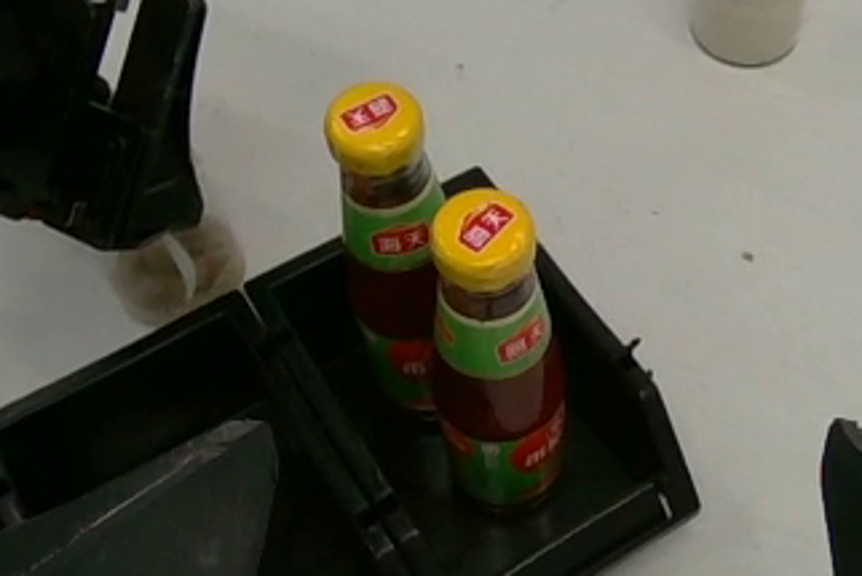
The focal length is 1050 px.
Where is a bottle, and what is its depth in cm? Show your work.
Location: (496, 354)
Edge pixels: (436, 351), (557, 349)
Size in pixels = √((557 − 436)² + (351 − 349)²) = 121 px
Real size ≈ 4.4 cm
Depth = focal length × real size / size in pixels = 1050 × 4.4 / 121 = 38.2 cm
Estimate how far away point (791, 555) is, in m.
0.475
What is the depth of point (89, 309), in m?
0.532
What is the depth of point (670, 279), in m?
0.548
